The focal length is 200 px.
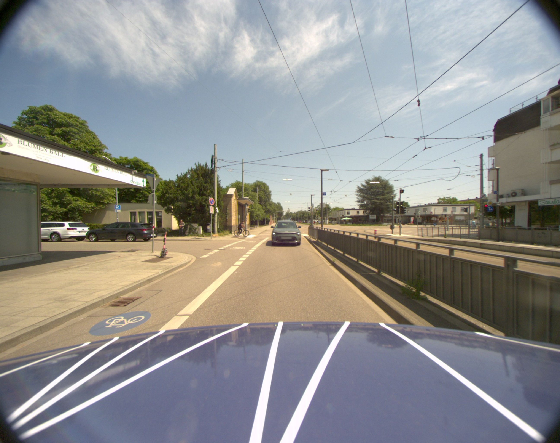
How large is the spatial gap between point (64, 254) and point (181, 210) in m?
8.43

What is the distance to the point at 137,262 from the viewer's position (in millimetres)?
7764

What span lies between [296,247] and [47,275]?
931cm

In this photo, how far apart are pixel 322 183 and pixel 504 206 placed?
28464 millimetres

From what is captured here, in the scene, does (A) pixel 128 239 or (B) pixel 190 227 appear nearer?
(A) pixel 128 239

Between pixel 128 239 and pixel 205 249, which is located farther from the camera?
pixel 128 239

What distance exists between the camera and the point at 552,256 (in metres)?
8.27

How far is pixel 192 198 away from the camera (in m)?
20.2

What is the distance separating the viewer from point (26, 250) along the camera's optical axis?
6608 millimetres

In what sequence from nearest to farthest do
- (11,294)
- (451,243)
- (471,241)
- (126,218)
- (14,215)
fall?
1. (11,294)
2. (14,215)
3. (471,241)
4. (451,243)
5. (126,218)

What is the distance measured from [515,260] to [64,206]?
35120 millimetres

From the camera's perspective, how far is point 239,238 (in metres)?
18.7

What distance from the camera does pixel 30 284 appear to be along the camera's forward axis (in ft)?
16.5

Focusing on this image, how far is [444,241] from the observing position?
1375 cm

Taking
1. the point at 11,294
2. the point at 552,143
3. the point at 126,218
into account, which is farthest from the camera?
the point at 126,218

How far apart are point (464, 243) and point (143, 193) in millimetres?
38836

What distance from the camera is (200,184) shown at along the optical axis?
18.6m

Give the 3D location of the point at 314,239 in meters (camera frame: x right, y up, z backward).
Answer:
(2.47, -1.12, -14.35)

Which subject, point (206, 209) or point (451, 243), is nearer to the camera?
point (451, 243)

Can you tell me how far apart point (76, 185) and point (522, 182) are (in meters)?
33.9

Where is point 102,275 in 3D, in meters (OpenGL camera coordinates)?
(-5.37, -1.56, -5.91)

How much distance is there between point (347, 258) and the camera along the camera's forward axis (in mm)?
7126

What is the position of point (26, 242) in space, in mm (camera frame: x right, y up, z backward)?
(-8549, -641, -6594)
